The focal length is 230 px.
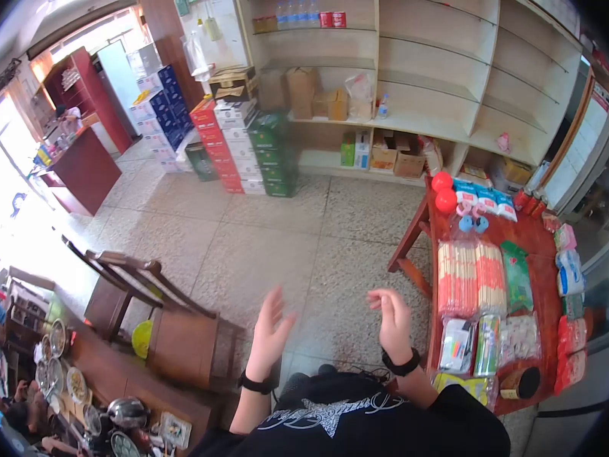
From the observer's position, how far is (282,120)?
1535 millimetres

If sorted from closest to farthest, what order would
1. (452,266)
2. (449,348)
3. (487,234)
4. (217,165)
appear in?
1. (449,348)
2. (452,266)
3. (487,234)
4. (217,165)

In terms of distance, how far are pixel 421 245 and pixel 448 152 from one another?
81.4cm

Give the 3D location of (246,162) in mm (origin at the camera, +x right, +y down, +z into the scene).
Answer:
(-438, -499, 1688)

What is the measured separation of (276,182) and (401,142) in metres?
1.064

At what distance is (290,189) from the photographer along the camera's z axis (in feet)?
6.254

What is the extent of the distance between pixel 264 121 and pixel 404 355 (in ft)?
5.009

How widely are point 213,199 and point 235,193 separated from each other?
0.754 feet

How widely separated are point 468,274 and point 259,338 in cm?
61.4

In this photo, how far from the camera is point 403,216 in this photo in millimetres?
1708

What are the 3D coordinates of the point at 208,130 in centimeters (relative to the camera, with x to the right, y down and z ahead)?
(-68.4, -70.5, 146.7)

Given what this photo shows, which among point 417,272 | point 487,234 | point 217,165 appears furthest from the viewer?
point 217,165

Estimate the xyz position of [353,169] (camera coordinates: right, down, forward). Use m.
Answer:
(0.411, -0.498, 1.897)

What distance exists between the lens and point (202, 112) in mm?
1325

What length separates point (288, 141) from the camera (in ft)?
5.436

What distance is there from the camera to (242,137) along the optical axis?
4.865 ft

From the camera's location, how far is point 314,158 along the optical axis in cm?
196.0

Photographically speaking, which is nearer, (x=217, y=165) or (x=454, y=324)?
(x=454, y=324)

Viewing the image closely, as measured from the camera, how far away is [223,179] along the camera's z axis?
77.78 inches

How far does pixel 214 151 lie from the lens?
163.4cm

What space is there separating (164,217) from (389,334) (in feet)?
7.335

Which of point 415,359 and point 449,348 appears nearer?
point 415,359

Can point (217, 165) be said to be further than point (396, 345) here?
Yes
